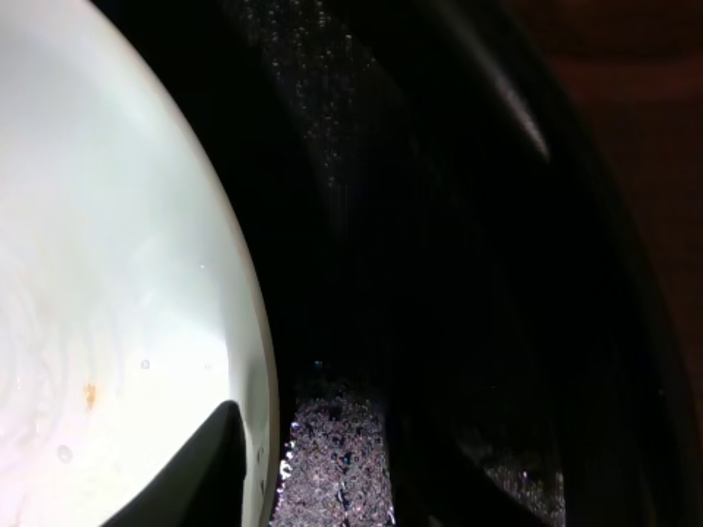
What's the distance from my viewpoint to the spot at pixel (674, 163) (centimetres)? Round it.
9 centimetres.
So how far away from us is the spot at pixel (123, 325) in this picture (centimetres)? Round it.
10 centimetres.
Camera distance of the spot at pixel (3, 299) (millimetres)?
105 millimetres.
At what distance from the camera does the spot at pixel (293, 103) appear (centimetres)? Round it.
9 centimetres.
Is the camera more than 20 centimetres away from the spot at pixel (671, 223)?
No.
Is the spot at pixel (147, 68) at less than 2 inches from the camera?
No.
